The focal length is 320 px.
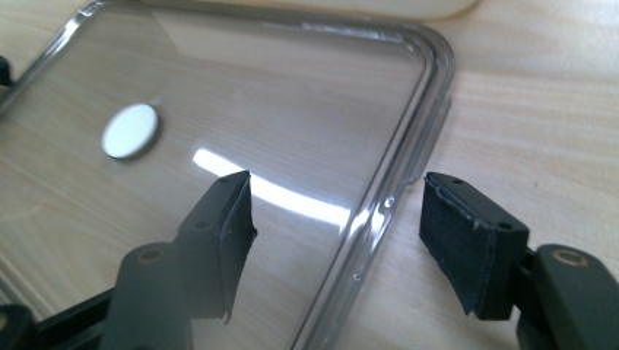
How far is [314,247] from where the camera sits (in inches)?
4.84

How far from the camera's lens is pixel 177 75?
195mm

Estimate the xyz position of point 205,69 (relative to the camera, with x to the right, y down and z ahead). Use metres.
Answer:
(-0.062, -0.063, 0.189)

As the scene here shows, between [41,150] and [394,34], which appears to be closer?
[394,34]

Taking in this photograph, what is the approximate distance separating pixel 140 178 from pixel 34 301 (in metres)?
0.076

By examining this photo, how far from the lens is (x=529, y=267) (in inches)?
2.62

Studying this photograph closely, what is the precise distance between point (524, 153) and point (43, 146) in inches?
10.68

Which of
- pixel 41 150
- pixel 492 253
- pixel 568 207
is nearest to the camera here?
pixel 492 253

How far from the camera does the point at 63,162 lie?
194mm

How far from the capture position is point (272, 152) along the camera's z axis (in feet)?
0.487

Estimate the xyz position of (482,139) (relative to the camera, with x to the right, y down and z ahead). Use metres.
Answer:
(0.067, -0.014, 0.121)

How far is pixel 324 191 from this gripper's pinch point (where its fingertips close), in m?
0.019

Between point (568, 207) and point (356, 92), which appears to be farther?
point (356, 92)

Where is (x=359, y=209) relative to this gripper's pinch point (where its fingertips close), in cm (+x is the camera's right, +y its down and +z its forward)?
(1.1, 0.7, 1.2)

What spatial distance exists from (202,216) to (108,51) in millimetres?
224

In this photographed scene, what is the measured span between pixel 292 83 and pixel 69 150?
150mm

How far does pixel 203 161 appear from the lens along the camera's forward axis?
0.522ft

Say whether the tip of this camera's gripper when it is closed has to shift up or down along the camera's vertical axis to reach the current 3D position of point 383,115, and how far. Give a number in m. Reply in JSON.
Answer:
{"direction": "up", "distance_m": 0.032}

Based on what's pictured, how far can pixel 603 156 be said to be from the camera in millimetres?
106

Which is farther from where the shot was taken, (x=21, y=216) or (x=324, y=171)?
(x=21, y=216)

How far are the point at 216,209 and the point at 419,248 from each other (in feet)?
0.238

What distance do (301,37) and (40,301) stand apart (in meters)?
0.189

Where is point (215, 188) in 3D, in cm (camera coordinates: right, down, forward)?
(-2.6, 0.4, 8.7)

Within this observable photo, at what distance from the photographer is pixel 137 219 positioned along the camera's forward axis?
0.156 metres

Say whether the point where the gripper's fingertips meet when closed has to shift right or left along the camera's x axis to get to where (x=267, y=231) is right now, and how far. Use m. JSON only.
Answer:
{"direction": "left", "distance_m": 0.026}

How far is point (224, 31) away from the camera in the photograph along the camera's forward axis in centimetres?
19.9

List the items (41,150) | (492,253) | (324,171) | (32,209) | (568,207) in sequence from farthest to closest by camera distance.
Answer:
1. (41,150)
2. (32,209)
3. (324,171)
4. (568,207)
5. (492,253)
